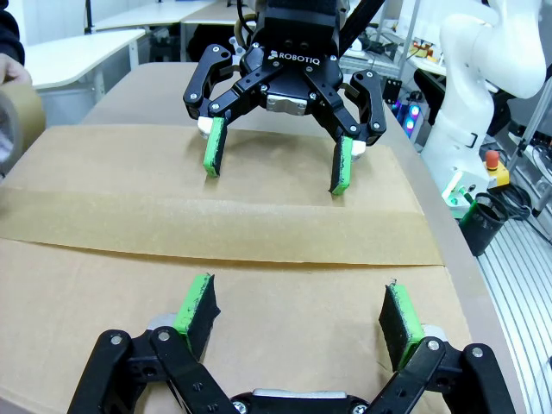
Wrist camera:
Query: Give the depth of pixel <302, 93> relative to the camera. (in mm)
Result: 205
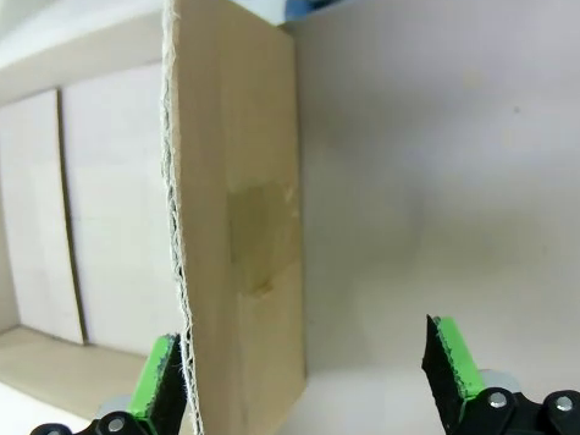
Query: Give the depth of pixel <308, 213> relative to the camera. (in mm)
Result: 278
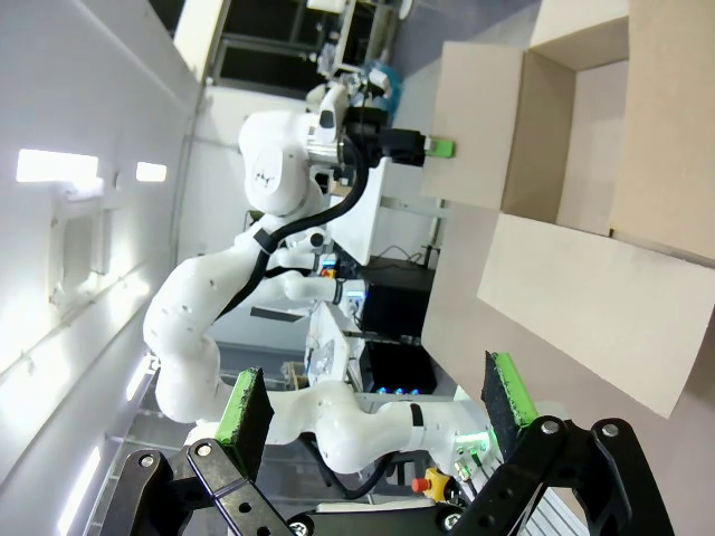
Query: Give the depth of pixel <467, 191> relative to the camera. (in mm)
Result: 523
